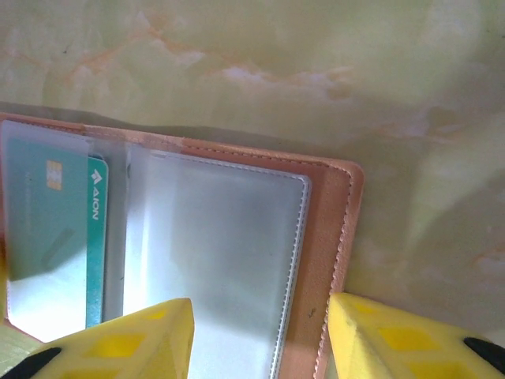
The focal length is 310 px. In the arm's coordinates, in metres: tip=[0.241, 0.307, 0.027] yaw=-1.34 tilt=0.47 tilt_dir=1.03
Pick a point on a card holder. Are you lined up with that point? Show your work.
Card holder: at (325, 229)
Where the gripper would land: (272, 294)
Gap right in the image ≈ 0.017 m
Gap up in the image ≈ 0.023 m
Image right, in the arm's axes = (cos(yaw), sin(yaw)) = (cos(-1.34), sin(-1.34)) = (0.229, -0.973)
Image up, in the arm's axes = (-sin(yaw), cos(yaw)) = (0.973, 0.229)
Move = gap right * image right + gap up * image up = 0.017 * (0.229, -0.973) + 0.023 * (0.973, 0.229) = (0.026, -0.011) m
New position = tip + move = (0.241, 0.307) + (0.026, -0.011) = (0.267, 0.296) m
Length of the move = sqrt(0.026^2 + (-0.011)^2) = 0.028 m
Lined up (within 0.02 m)? 0.028 >= 0.02, so no
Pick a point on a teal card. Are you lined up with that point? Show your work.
Teal card: at (49, 221)
Where the gripper would land: (272, 294)
Gap right in the image ≈ -0.092 m
Gap up in the image ≈ 0.022 m
Image right, in the arm's axes = (cos(yaw), sin(yaw)) = (cos(-1.34), sin(-1.34)) = (0.229, -0.973)
Image up, in the arm's axes = (-sin(yaw), cos(yaw)) = (0.973, 0.229)
Move = gap right * image right + gap up * image up = -0.092 * (0.229, -0.973) + 0.022 * (0.973, 0.229) = (0.000, 0.095) m
New position = tip + move = (0.241, 0.307) + (0.000, 0.095) = (0.241, 0.402) m
Length of the move = sqrt(0.000^2 + 0.095^2) = 0.095 m
Lined up (within 0.02 m)? 0.095 >= 0.02, so no
